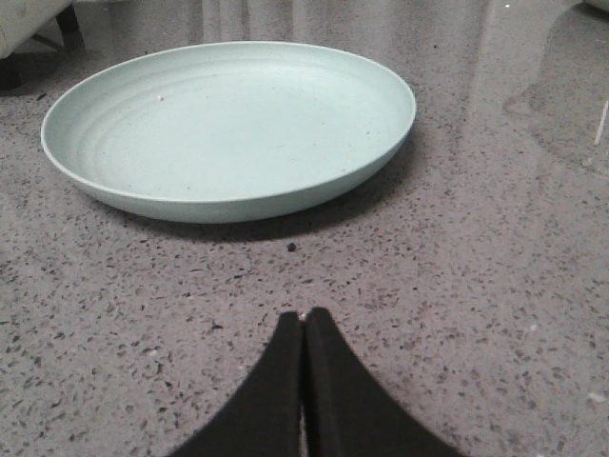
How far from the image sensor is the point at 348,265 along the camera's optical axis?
0.196m

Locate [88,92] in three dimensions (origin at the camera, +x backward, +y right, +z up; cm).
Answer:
(-28.8, -13.0, 7.6)

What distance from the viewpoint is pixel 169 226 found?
0.218 meters

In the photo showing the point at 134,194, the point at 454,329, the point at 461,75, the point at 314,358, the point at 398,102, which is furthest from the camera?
the point at 461,75

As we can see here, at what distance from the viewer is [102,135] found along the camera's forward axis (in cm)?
27.8

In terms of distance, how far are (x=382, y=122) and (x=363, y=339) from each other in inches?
6.03

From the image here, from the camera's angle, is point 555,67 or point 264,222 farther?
point 555,67

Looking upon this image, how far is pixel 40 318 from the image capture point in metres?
0.176

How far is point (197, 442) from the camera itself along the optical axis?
6.4 cm

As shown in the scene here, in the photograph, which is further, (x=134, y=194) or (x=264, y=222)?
(x=264, y=222)

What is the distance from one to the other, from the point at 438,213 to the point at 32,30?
33.7 cm

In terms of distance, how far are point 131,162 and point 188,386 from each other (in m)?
0.147

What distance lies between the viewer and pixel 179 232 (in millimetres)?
215

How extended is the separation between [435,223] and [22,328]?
174 millimetres

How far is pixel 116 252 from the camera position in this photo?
204 millimetres

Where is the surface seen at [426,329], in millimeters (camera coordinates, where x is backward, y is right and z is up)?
(-169, 45, -40)

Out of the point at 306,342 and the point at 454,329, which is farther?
the point at 454,329

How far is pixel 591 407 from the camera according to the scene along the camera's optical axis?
0.144 m

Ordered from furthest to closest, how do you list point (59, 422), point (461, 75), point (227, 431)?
point (461, 75), point (59, 422), point (227, 431)

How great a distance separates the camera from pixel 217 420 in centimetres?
7.0

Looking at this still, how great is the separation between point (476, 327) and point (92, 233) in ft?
0.549

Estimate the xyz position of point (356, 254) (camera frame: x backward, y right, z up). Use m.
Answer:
(-0.201, 0.023, -0.016)

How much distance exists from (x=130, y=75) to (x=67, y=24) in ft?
0.697
